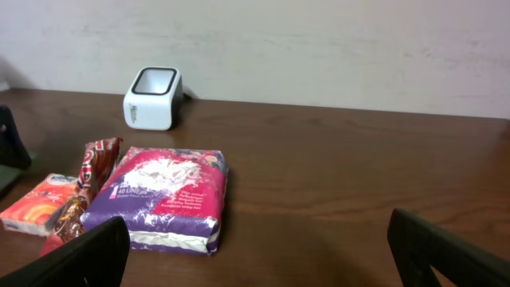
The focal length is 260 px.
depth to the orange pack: 10.4 inches
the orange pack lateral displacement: left 9.1 inches
